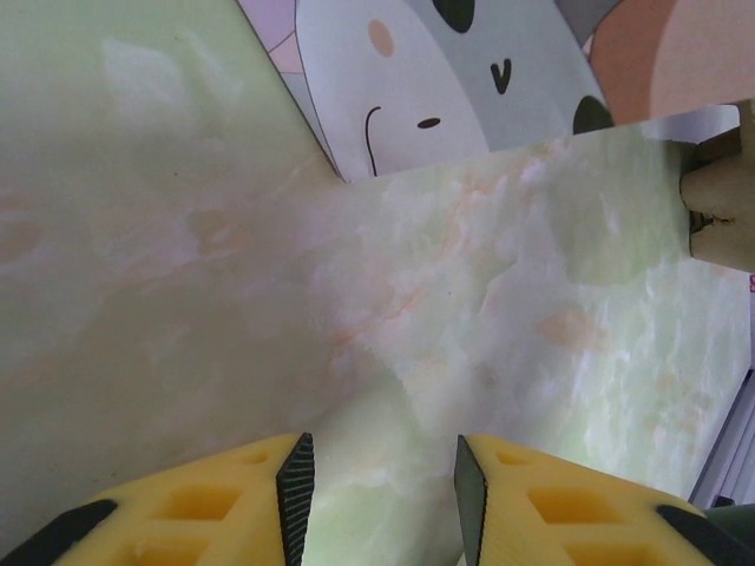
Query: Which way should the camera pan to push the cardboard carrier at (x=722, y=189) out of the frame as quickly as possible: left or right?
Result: left
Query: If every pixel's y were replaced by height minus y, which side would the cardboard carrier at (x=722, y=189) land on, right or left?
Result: right
